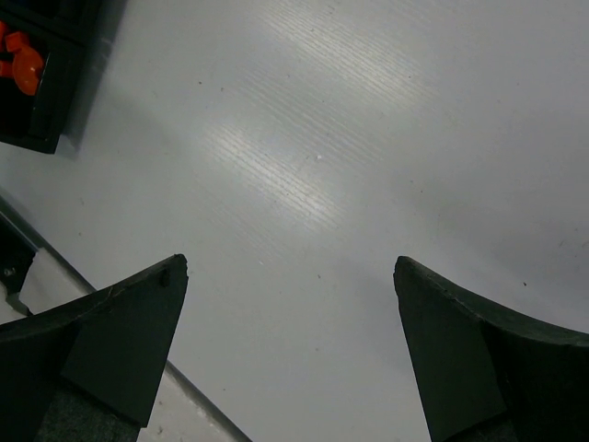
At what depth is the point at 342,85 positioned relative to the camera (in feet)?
0.912

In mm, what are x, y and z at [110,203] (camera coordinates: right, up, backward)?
(-209, 16, -393)

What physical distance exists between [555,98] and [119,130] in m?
0.380

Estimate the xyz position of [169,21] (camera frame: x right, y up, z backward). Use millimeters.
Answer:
(-121, 181, -328)

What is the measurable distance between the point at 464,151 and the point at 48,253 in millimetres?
479

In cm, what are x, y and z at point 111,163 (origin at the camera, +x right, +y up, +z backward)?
(-20.3, 5.9, -38.3)

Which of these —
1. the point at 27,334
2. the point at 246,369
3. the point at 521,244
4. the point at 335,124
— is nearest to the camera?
the point at 27,334

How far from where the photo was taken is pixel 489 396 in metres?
0.073

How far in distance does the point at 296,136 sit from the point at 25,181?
37.1cm

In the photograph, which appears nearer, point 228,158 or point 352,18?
point 352,18

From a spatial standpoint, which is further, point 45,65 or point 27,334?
point 45,65

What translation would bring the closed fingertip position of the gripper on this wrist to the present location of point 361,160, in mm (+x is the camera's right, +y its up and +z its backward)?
(52, 64, -132)

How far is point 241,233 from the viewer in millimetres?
334

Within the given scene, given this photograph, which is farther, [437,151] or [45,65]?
[45,65]

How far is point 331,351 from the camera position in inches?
12.48

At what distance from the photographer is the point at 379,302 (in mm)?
293

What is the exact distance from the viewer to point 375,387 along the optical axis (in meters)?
0.307

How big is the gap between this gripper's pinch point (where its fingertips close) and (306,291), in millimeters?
175

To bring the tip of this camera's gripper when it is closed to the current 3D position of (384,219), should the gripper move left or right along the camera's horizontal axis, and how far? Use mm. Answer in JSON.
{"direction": "right", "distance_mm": 70}

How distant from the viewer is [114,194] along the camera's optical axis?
1.276 ft

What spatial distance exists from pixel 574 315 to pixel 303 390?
227mm

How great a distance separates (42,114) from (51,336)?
378 millimetres

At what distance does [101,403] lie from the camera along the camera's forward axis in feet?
0.287

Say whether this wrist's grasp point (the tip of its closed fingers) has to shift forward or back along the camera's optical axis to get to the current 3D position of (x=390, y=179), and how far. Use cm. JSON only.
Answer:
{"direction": "forward", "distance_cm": 12.6}

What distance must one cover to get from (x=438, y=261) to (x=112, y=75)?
357 millimetres

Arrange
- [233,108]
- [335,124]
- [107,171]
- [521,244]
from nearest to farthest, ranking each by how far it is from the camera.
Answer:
1. [521,244]
2. [335,124]
3. [233,108]
4. [107,171]

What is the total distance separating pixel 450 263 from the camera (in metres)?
0.268
